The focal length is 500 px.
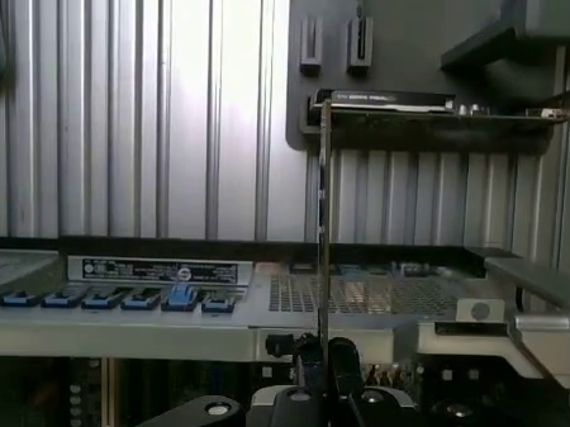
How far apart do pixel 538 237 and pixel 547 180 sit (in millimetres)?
46

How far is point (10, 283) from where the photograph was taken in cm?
29.7

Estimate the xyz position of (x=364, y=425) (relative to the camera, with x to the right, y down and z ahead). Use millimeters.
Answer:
(15, 41, 96)

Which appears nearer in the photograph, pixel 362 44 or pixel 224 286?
pixel 362 44

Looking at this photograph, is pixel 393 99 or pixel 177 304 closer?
pixel 177 304

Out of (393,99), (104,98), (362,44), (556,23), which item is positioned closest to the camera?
(556,23)

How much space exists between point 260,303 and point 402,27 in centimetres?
23.9

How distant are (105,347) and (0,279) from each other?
0.380ft

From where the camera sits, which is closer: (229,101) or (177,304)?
(177,304)

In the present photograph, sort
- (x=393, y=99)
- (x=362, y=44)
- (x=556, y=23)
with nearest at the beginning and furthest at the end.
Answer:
1. (x=556, y=23)
2. (x=393, y=99)
3. (x=362, y=44)

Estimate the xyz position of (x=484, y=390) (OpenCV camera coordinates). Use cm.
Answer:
(15.5, 13.7, 38.6)

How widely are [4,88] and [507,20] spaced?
1.169 ft

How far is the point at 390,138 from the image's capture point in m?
0.389

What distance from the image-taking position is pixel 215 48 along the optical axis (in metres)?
0.382

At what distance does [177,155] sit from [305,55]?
0.124 metres

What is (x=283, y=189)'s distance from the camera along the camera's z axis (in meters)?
0.394

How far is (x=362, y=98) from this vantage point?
1.021 feet

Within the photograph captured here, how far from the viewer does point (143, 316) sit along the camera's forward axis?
242mm

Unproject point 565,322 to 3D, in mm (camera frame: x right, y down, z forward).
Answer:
(136, 53, 242)

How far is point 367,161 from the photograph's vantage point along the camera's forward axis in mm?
394

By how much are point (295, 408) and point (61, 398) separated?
342mm

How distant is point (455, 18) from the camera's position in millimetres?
376

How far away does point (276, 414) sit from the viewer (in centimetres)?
10.0
